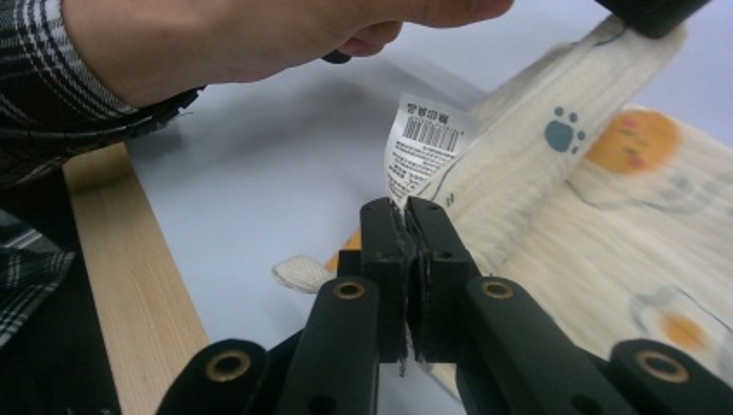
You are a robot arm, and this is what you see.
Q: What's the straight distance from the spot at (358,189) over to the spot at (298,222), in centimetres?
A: 3.4 centimetres.
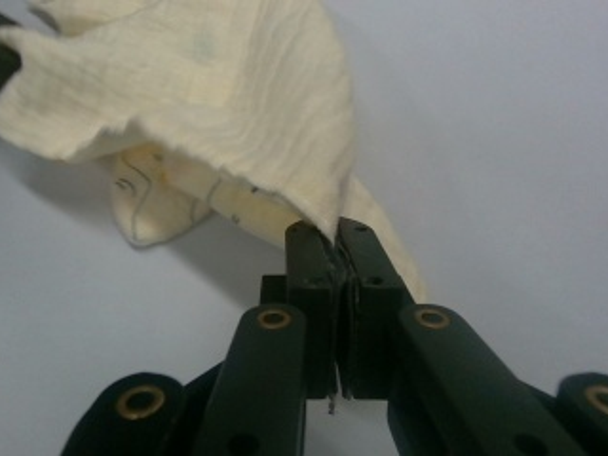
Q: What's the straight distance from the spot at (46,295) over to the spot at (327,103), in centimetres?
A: 13.6 centimetres.
